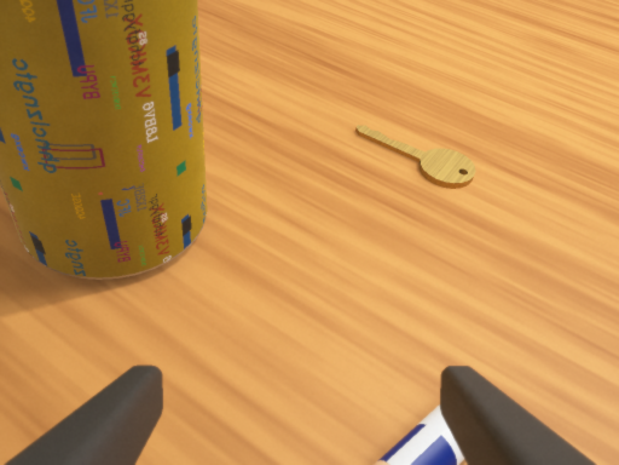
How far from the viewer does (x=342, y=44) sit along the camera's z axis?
0.330m

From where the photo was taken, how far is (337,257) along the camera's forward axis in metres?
0.211

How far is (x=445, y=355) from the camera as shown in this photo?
185mm

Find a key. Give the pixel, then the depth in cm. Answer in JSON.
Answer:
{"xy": [431, 161], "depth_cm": 25.2}

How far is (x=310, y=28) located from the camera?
34.0cm

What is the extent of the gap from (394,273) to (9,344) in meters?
0.127

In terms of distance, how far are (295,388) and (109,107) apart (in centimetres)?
9.4

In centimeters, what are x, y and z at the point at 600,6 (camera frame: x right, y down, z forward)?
(20.3, -15.7, 40.4)

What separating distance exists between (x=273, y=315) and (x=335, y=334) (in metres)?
0.021

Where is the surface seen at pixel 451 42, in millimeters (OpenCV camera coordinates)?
(84, -112, 343)

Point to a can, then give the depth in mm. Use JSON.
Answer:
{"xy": [102, 132], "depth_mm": 151}

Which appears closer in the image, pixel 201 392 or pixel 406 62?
pixel 201 392

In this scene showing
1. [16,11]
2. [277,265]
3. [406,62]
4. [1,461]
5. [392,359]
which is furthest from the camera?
[406,62]

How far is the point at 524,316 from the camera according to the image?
7.84 inches

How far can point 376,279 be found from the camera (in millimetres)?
205

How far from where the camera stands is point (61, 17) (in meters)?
0.128

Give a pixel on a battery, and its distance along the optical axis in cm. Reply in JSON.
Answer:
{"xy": [426, 445], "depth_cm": 14.8}

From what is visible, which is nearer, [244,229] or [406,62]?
[244,229]

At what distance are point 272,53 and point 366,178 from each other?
0.363 ft

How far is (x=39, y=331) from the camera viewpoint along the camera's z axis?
0.583 ft
